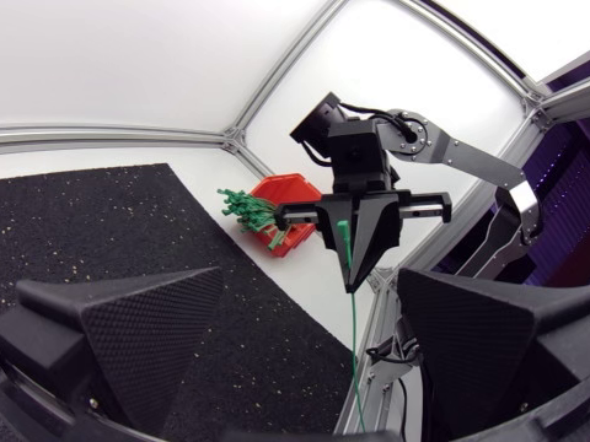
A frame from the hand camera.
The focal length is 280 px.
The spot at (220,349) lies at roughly 0.345m from the camera.
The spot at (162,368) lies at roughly 0.066m from the camera.
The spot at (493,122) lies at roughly 0.629m from the camera.
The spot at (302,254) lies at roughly 0.715m from the camera.
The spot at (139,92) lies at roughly 0.510m from the camera.
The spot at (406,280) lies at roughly 0.096m from the camera.
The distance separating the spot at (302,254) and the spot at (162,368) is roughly 0.653m.
